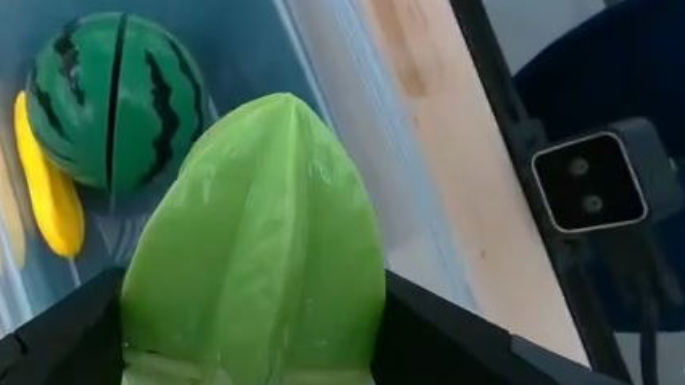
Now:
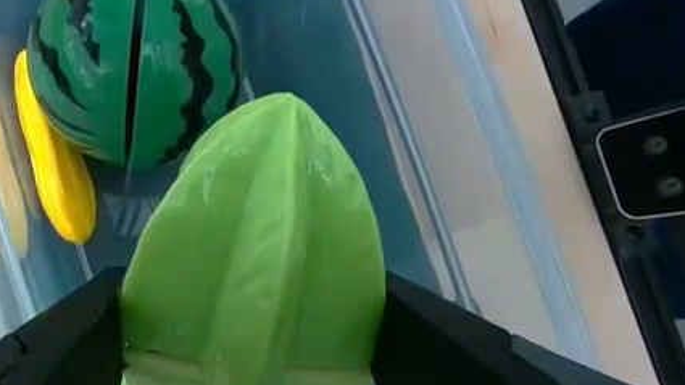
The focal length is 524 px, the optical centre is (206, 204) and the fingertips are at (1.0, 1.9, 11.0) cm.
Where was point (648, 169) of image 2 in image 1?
[575, 189]
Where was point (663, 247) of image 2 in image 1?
[596, 258]
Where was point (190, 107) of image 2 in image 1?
[160, 140]
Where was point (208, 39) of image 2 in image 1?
[174, 86]
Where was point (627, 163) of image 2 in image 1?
[558, 183]
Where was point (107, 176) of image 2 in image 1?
[93, 199]
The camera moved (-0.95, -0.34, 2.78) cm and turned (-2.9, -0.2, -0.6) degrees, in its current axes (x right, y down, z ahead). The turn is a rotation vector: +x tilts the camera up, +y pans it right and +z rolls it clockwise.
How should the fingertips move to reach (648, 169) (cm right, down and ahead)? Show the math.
Same point in image 1: (575, 189)
Lens distortion: small
Without the rotation = (575, 189) rotated by (2.9, 0.2, 0.6) degrees = (579, 166)
Disparity in x = 579 - 648 = -69 px
Pixels from centre = 579 - 206 = 373 px
Depth = (focal length * move right - pixels from centre * move ahead) / disparity = (524 * (-0.95) - 373 * 2.78) / (-69) = (-497.8 - 1036.94) / (-69) = -1534.74 / (-69) = 22.2 cm
Right of the camera ≈ 19.0 cm
Down from the camera ≈ -1.5 cm
From the fingertips = (right, down, depth) - fingertips = (19.0, -1.5, 22.2) - (1.0, 1.9, 11.0) = (18.0, -3.4, 11.2) cm
Would the fingertips close on that exact spot? no
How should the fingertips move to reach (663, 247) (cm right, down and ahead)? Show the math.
Same point in image 1: (596, 258)
Lens distortion: small
Without the rotation = (596, 258) rotated by (2.9, 0.2, 0.6) degrees = (597, 235)
Disparity in x = 597 - 663 = -66 px
Pixels from centre = 597 - 206 = 391 px
Depth = (focal length * move right - pixels from centre * move ahead) / disparity = (524 * (-0.95) - 391 * 2.78) / (-66) = (-497.8 - 1086.98) / (-66) = -1584.78 / (-66) = 24.0 cm
Right of the camera ≈ 21.2 cm
Down from the camera ≈ 2.0 cm
From the fingertips = (right, down, depth) - fingertips = (21.2, 2.0, 24.0) - (1.0, 1.9, 11.0) = (20.2, 0.1, 13.0) cm
Would the fingertips close on that exact spot? no
